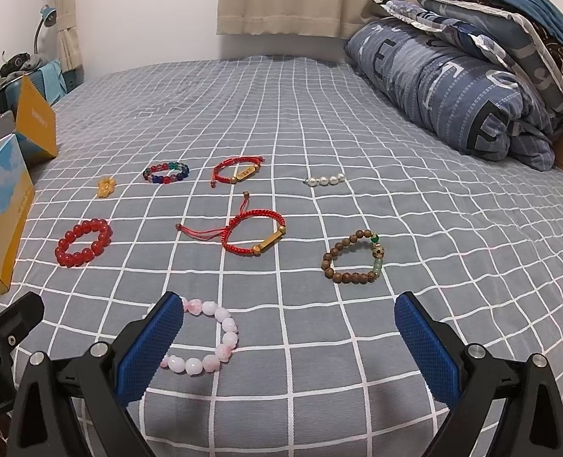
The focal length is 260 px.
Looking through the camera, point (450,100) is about seventeen inches away.
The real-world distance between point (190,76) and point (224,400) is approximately forty-three inches.
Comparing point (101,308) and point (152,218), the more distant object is point (152,218).
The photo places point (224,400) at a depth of five inches.
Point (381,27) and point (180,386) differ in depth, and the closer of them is point (180,386).
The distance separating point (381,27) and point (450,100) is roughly twenty-two inches.
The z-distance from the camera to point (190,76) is thirty-five inches.
